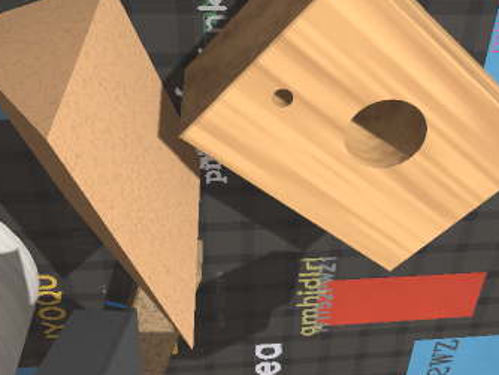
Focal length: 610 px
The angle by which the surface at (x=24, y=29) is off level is 90 degrees.
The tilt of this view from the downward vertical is 40 degrees.
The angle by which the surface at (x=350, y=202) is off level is 0 degrees.
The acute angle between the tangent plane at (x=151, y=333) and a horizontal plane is 0 degrees.
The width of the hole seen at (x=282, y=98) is 0.2 inches.
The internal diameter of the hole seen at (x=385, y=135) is 0.7 inches.
